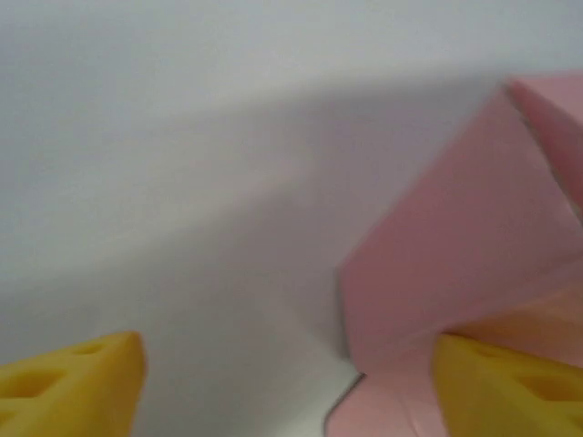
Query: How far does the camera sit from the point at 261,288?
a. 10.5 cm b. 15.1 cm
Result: b. 15.1 cm
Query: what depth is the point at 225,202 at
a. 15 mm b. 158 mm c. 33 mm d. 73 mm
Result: b. 158 mm
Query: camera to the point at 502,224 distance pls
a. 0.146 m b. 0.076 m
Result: b. 0.076 m
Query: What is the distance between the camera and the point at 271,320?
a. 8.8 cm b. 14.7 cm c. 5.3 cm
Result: b. 14.7 cm
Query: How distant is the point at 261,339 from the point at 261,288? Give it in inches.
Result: 0.8 in
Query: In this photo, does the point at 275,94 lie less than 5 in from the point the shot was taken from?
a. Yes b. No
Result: b. No
